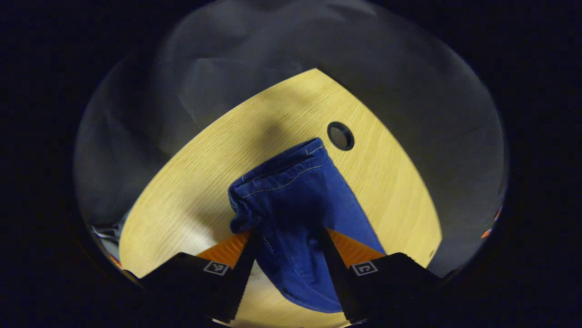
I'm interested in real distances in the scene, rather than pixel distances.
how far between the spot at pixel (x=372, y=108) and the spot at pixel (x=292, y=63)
The direct distance between the spot at pixel (x=372, y=108) and the spot at pixel (x=292, y=63) works out to 0.229 m.
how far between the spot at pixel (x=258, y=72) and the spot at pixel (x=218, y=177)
The direct distance between the spot at pixel (x=258, y=72) and the spot at pixel (x=218, y=177) works out to 0.331 m.
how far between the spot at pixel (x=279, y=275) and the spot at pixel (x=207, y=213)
The direct distance between the spot at pixel (x=279, y=275) and the spot at pixel (x=207, y=213) works out to 0.120 m.
